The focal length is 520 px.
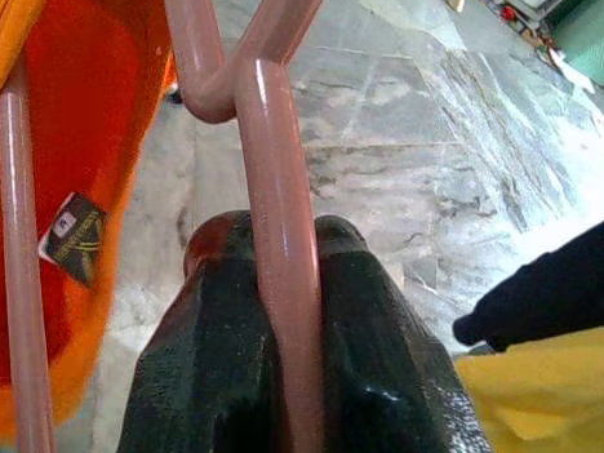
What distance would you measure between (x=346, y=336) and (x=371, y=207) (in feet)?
3.84

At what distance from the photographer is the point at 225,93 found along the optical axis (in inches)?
2.99

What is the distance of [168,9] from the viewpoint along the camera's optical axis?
90 millimetres

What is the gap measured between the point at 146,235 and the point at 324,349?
878 mm

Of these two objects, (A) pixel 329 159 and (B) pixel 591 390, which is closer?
(B) pixel 591 390

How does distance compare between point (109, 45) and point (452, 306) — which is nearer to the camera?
point (109, 45)

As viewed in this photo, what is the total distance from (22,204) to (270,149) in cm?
9.8

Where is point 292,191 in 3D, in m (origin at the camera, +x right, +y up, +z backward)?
(-0.001, 0.005, -0.070)

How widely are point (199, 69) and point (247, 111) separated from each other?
16 millimetres

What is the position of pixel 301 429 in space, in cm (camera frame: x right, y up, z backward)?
(0.0, -2.5, -6.4)

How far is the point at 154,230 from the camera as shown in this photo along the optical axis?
0.91m

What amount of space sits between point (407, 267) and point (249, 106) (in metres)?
1.16

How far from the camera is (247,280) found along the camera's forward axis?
7.1cm

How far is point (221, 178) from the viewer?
1.03 meters

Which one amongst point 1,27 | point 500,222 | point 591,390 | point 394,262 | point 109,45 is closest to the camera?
point 1,27

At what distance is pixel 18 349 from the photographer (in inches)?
5.11

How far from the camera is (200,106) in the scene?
8.1cm

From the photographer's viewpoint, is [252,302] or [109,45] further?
[109,45]

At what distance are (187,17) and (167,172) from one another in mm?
917

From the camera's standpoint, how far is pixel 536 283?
24.28 inches

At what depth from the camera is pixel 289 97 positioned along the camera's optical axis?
74mm

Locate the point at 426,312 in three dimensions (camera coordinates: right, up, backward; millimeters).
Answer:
(271, -190, -1170)

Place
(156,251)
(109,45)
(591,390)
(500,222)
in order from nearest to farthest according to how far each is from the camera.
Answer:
(109,45), (591,390), (156,251), (500,222)
